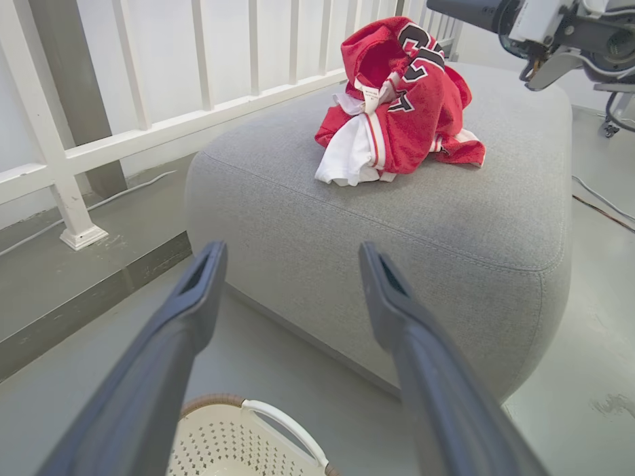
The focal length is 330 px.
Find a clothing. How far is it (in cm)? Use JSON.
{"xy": [404, 100], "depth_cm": 36.2}
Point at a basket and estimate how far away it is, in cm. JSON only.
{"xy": [231, 453], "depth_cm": 42.8}
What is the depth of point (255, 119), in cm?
56.0
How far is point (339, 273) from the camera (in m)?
0.399
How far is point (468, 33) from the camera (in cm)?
206.6
